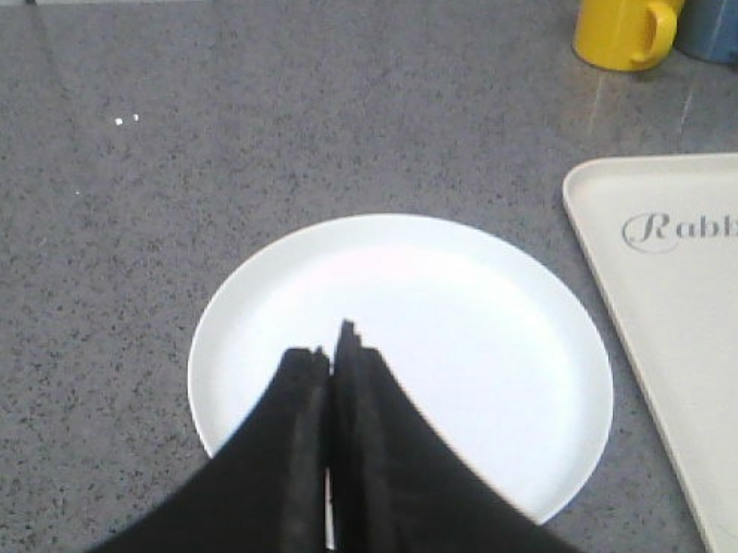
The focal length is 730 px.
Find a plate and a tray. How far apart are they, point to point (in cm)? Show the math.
Plate: at (491, 346), depth ≈ 35.7 cm
Tray: at (697, 242), depth ≈ 40.0 cm
Offset in the image plane ≈ 13.1 cm
Depth offset = 40.0 − 35.7 = 4.3 cm
Straight-line distance = √(offset in the image plane² + depth offset²) = √(13.1² + 4.3²) = 13.8 cm
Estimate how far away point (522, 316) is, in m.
0.365
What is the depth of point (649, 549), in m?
0.283
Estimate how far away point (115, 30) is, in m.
0.606
